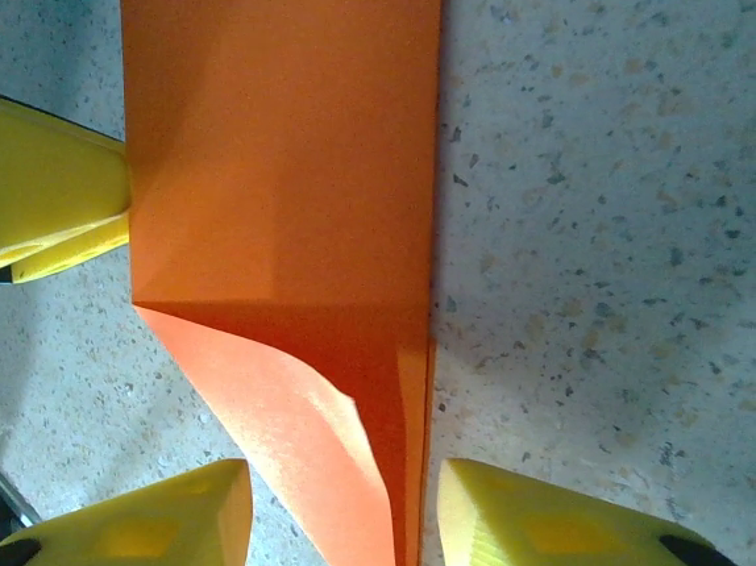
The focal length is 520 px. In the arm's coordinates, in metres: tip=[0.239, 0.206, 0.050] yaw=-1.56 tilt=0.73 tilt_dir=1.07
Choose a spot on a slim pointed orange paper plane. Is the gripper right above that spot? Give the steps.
Slim pointed orange paper plane: at (279, 91)
Going straight down, the gripper lands at: (451, 416)
Error right in the picture: about -0.041 m
Error up in the picture: about 0.080 m
Picture right, in the arm's axes = (cos(yaw), sin(yaw)) = (cos(-1.56), sin(-1.56)) = (0.011, -1.000)
Picture up, in the arm's axes = (-sin(yaw), cos(yaw)) = (1.000, 0.011)
Move = error right * picture right + error up * picture up = -0.041 * (0.011, -1.000) + 0.080 * (1.000, 0.011) = (0.080, 0.042) m
Target = tip + move = (0.239, 0.206) + (0.080, 0.042) = (0.319, 0.248) m
Distance to move = sqrt(0.080^2 + 0.042^2) = 0.090 m
Lined up (within 0.02 m)? 0.090 >= 0.02, so no
